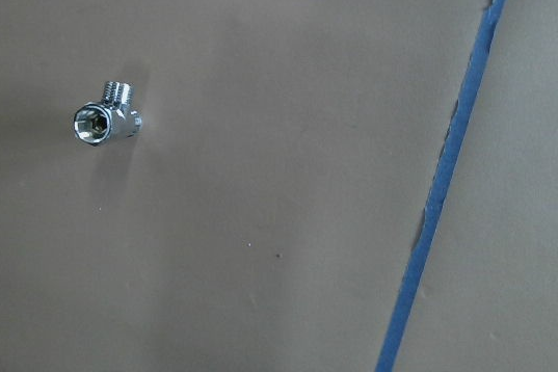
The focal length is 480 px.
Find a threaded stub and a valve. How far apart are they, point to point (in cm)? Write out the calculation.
Threaded stub: pixel (116, 90), depth ~ 30.6 cm
Valve: pixel (106, 121), depth ~ 30.2 cm
Difference in the image plane ~ 2.0 cm
Depth difference = 30.6 - 30.2 = 0.4 cm
Straight-line distance = sqrt(difference in the image plane**2 + depth difference**2) = sqrt(2.0**2 + 0.4**2) = 2.0 cm
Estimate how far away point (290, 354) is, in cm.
32.2
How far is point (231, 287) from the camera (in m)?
0.328
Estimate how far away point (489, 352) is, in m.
0.300
